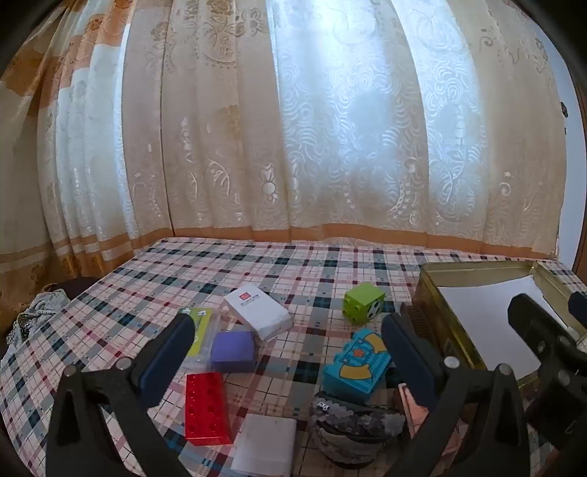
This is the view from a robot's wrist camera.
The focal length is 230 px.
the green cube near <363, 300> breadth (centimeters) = 4.9
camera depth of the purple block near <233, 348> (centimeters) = 19.0
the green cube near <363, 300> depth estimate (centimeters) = 22.9
